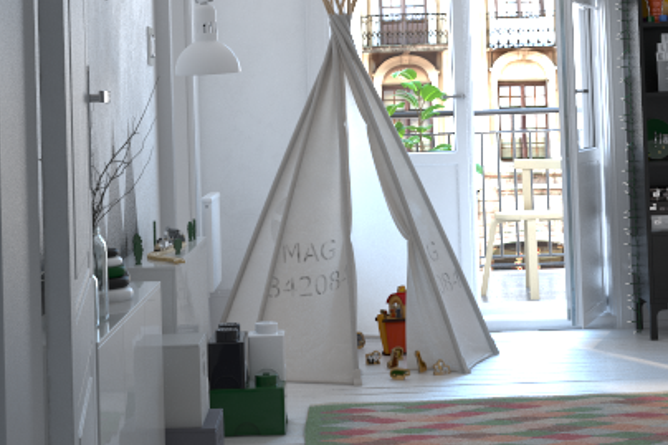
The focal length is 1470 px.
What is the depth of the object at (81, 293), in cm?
281.3
